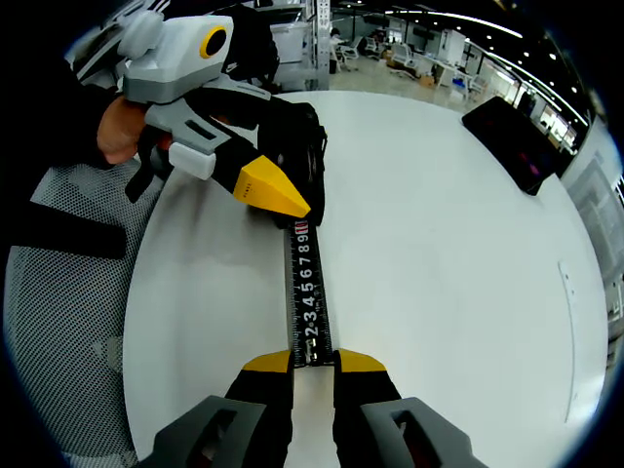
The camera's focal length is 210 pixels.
The vector from the numbered blade at (307, 284) to the tape measure at (292, 126) has a length of 12.0 centimeters.
Along the camera's viewing axis, the tape measure at (292, 126) is 14.2 centimeters out.
The numbered blade at (307, 284) lies at roughly 12.3 centimeters from the camera.
The spot at pixel (337, 197) is farther from the camera than the spot at pixel (197, 367) by 7.4 centimeters.
